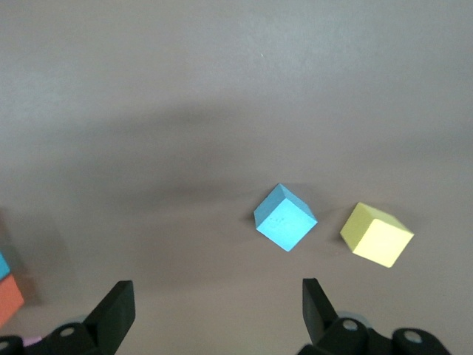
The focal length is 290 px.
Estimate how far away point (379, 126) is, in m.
0.40
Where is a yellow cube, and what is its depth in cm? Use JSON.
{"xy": [373, 233], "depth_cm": 39.4}
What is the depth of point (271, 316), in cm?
51.3
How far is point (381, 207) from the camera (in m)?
0.44
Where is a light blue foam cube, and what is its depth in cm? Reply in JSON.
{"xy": [284, 218], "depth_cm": 38.8}
